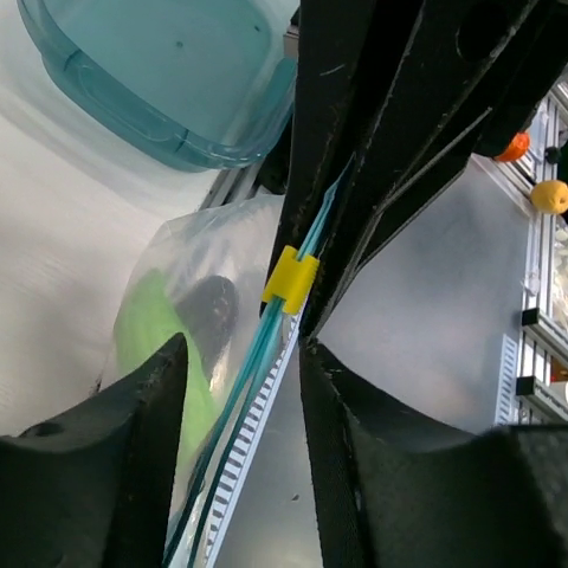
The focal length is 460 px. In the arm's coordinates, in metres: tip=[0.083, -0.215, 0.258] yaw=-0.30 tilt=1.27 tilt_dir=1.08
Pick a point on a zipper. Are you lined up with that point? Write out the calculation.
Zipper: pixel (262, 349)
Going straight down, the gripper lands at: (242, 342)
Error right in the picture: about -0.009 m (as if seen from straight overhead; perspective puts the point's pixel right of the landing spot)
Error up in the picture: about -0.008 m
Picture right, in the arm's axes = (cos(yaw), sin(yaw)) = (cos(-0.30), sin(-0.30)) = (0.955, -0.296)
Picture up, in the arm's axes = (-sin(yaw), cos(yaw)) = (0.296, 0.955)
Move = error right * picture right + error up * picture up = -0.009 * (0.955, -0.296) + (-0.008) * (0.296, 0.955) = (-0.011, -0.005) m
Goal = tip + move = (0.083, -0.215) + (-0.011, -0.005) = (0.072, -0.220) m
Length of the move = sqrt((-0.011)^2 + (-0.005)^2) = 0.012 m
Lined up (within 0.02 m)? 0.012 < 0.02, so yes
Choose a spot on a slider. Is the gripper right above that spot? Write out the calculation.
Slider: pixel (290, 278)
Going straight down, the gripper lands at: (242, 342)
Error right in the picture: about -0.009 m (as if seen from straight overhead; perspective puts the point's pixel right of the landing spot)
Error up in the picture: about 0.008 m
Picture right, in the arm's axes = (cos(yaw), sin(yaw)) = (cos(-0.30), sin(-0.30)) = (0.955, -0.296)
Picture up, in the arm's axes = (-sin(yaw), cos(yaw)) = (0.296, 0.955)
Move = error right * picture right + error up * picture up = -0.009 * (0.955, -0.296) + 0.008 * (0.296, 0.955) = (-0.006, 0.010) m
Goal = tip + move = (0.083, -0.215) + (-0.006, 0.010) = (0.077, -0.205) m
Length of the move = sqrt((-0.006)^2 + 0.010^2) = 0.012 m
Lined up (within 0.02 m)? 0.012 < 0.02, so yes
